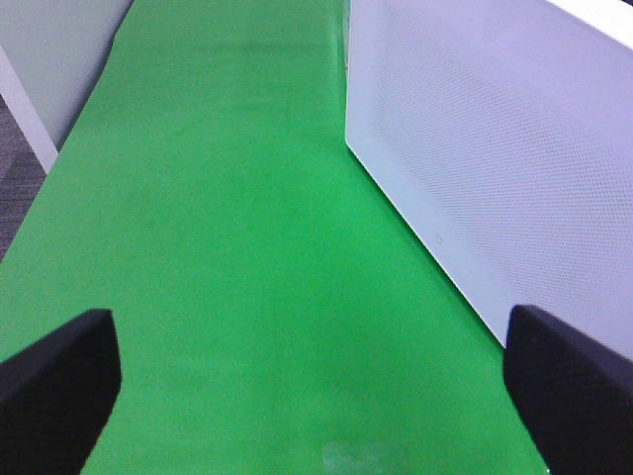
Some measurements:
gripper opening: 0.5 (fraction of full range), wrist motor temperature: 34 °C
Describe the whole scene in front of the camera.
A flat, bright green surface fills most of the view, with no loose objects resting on it. A pale panel with a fine dotted texture stands along the right side, and another pale surface is at the upper left. Two dark, blurry gripper fingers reach in from the lower left and lower right.
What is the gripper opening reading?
The gripper opening is 0.5 of its full range.
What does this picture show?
It shows an empty green surface beside a pale panel, with two dark gripper fingers at the lower edges.
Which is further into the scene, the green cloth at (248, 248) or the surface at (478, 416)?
the green cloth at (248, 248)
